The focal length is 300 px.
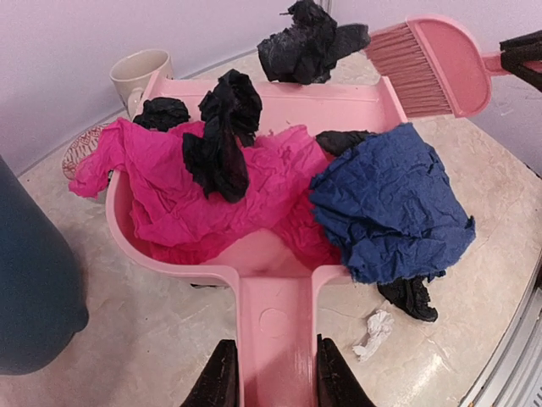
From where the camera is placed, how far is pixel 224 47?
61.9 centimetres

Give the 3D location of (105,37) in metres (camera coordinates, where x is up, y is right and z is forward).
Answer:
(0.299, -0.300, 0.424)

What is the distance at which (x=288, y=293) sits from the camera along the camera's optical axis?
0.090 metres

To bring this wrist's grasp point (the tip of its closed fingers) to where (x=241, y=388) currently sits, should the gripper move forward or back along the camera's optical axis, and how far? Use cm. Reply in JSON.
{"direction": "back", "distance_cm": 2.3}

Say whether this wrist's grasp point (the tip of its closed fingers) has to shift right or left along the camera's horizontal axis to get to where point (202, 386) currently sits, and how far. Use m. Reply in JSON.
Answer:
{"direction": "left", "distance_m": 0.018}

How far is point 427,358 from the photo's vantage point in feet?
0.894

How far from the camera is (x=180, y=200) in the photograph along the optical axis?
0.103 metres

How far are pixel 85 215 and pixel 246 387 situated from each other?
16.39 inches

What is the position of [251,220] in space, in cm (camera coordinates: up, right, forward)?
(-0.6, -0.7, 11.1)

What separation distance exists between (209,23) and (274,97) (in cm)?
51.9

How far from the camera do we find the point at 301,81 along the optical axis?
164 mm

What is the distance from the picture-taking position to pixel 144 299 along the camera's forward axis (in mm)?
318

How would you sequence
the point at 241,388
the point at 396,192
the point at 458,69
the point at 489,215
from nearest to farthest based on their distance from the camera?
the point at 241,388
the point at 396,192
the point at 458,69
the point at 489,215

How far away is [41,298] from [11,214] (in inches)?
3.34

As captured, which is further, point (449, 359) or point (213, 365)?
point (449, 359)

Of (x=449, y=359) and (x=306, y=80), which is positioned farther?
(x=449, y=359)

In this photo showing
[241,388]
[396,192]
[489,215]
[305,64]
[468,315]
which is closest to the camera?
[241,388]

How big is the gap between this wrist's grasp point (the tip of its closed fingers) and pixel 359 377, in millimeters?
234

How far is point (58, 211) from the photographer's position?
0.387m

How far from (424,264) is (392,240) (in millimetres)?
14

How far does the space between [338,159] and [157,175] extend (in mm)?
68

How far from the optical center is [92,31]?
1.310 ft

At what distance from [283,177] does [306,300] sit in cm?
4.8

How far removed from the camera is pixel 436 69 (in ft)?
0.745

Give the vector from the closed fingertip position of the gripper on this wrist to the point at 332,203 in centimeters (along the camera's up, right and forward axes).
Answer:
(5.1, 2.0, 0.7)

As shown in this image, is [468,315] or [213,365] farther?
[468,315]

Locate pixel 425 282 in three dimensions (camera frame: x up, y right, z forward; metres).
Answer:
(-0.096, 0.188, 0.324)
